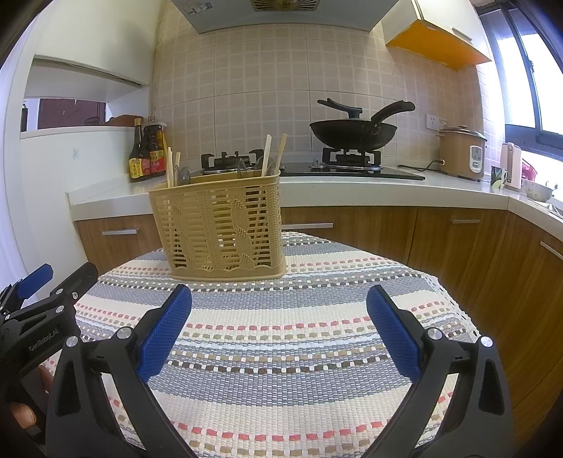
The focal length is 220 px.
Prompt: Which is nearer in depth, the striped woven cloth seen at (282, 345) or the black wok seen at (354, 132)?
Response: striped woven cloth

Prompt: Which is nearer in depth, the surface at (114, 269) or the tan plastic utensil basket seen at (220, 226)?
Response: tan plastic utensil basket seen at (220, 226)

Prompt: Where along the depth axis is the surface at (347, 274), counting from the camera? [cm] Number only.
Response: 30.0

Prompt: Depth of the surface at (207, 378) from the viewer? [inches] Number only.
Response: 6.3

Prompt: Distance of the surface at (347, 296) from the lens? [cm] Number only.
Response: 25.9

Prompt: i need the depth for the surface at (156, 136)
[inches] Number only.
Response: 31.2

